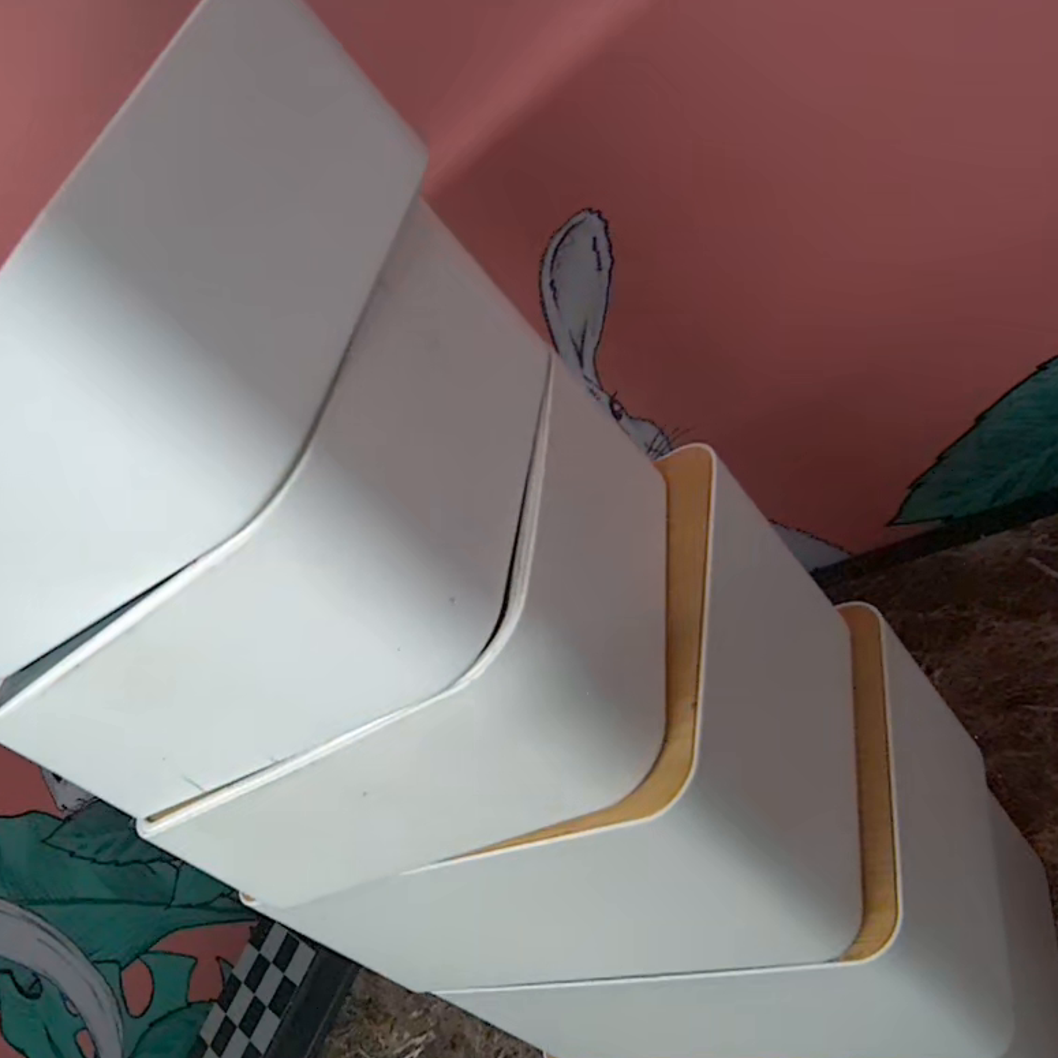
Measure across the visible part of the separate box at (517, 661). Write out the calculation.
True span ≈ 17.6 cm
Endpoints: (300, 903), (667, 494)
Span in pixels = √((667 - 300)² + (903 - 494)²) = 550 px
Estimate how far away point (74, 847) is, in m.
0.860
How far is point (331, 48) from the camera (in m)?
0.211
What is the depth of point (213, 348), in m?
0.172
